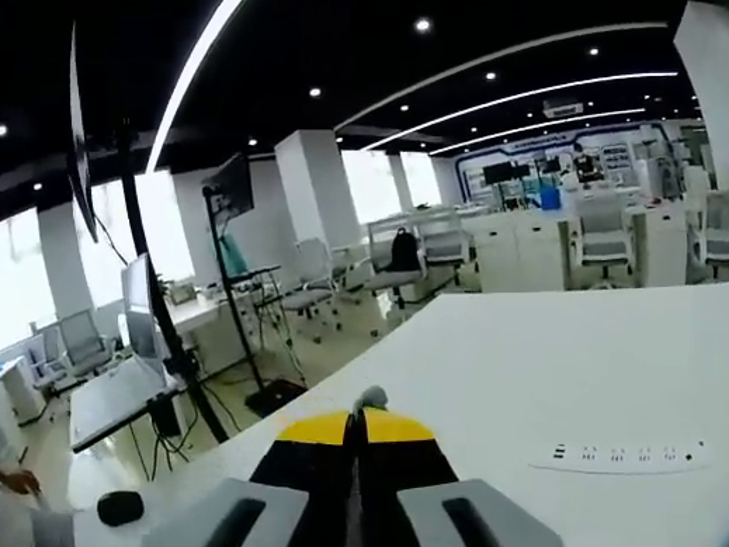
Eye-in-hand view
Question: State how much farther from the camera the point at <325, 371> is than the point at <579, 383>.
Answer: Just about 1.84 metres.

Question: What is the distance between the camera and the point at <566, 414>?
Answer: Estimated at 0.32 metres.

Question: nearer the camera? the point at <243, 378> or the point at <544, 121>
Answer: The point at <243, 378>, it seems.

